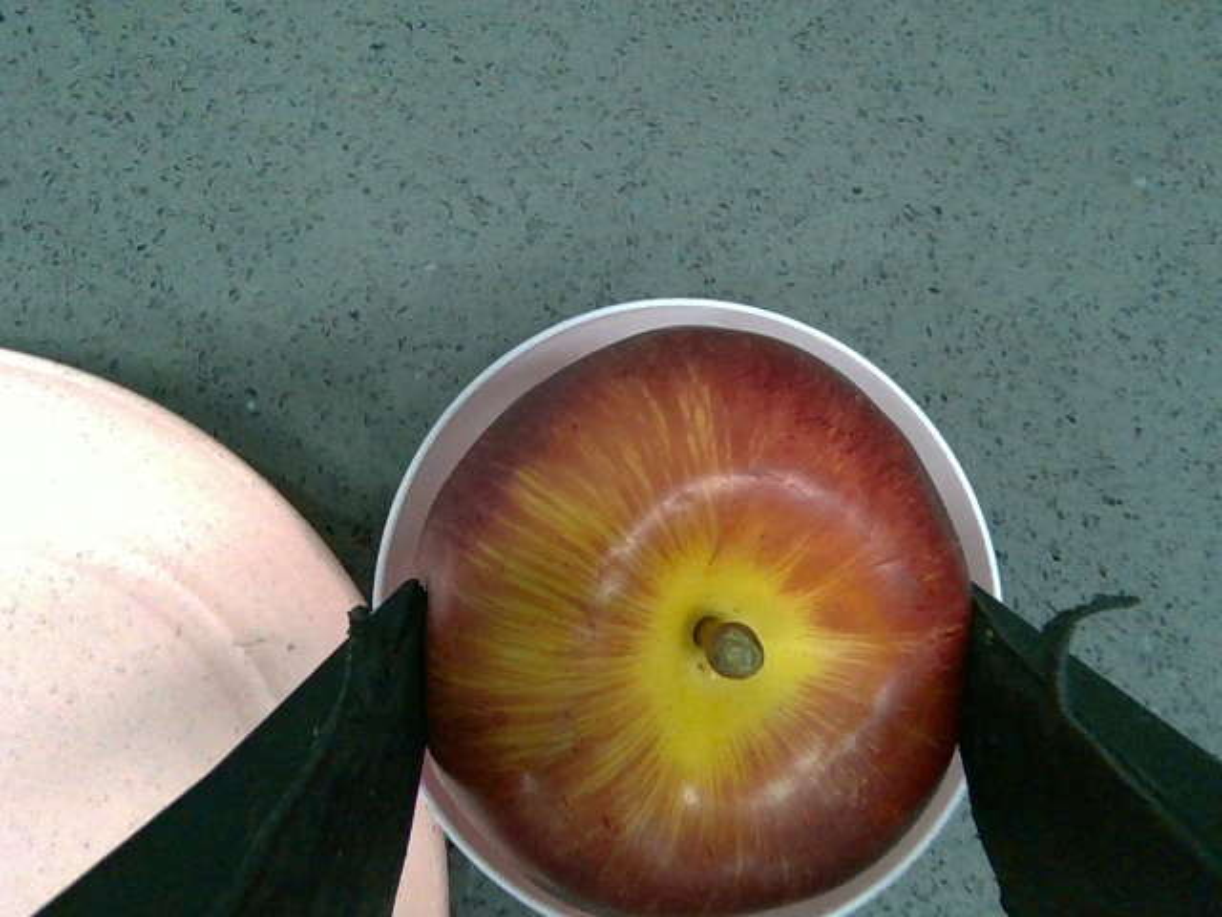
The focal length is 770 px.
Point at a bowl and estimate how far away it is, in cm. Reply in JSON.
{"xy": [575, 339], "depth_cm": 15.2}
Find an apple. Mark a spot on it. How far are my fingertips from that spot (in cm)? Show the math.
Where the fingertips would meet: at (686, 608), depth ~ 10.2 cm
Apple: at (694, 568), depth ~ 8.4 cm
Forward = object depth - fingertip depth = 8.4 - 10.2 = -1.8 cm
Right of the fingertips ~ -0.1 cm
Down from the fingertips ~ -0.8 cm
Straight-line distance = sqrt(forward**2 + right**2 + down**2) = sqrt((-1.8)**2 + (-0.1)**2 + (-0.8)**2) = 2.0 cm
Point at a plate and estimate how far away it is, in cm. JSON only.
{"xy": [172, 597], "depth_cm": 16.5}
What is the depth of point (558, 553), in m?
0.08
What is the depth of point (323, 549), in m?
0.15
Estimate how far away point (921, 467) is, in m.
0.10
